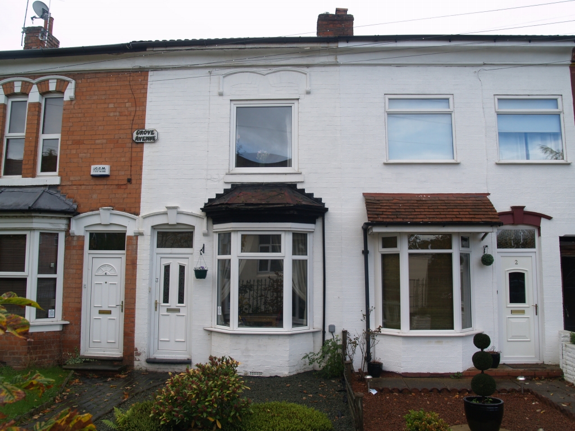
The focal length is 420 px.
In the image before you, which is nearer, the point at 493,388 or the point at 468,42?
the point at 493,388

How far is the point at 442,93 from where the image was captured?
873 centimetres

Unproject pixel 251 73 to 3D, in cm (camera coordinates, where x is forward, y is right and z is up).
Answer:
(890, -75, 298)

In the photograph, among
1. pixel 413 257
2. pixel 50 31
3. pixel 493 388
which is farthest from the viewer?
pixel 50 31

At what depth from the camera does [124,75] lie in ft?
29.8

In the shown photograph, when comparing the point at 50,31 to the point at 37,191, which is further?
the point at 50,31

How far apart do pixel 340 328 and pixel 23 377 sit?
6.66 m

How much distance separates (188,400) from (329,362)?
3.34 meters

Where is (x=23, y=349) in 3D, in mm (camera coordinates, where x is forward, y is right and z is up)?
(8023, -4992, -2541)

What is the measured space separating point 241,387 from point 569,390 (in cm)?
545

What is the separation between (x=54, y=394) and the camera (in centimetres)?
681

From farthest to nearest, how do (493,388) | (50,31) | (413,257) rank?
(50,31) > (413,257) > (493,388)

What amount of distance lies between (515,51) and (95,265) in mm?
9673

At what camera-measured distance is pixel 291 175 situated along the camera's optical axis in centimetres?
857

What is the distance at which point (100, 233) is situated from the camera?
28.8 feet

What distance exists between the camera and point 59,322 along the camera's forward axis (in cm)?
838

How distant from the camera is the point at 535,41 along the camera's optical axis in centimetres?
853

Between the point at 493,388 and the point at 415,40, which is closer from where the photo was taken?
the point at 493,388

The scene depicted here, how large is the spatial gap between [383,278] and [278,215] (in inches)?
94.2

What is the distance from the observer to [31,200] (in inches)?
330

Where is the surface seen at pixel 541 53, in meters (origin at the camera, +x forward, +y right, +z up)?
(8.72, 5.22, 3.34)

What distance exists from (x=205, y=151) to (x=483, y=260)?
586 centimetres

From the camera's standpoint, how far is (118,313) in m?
8.55
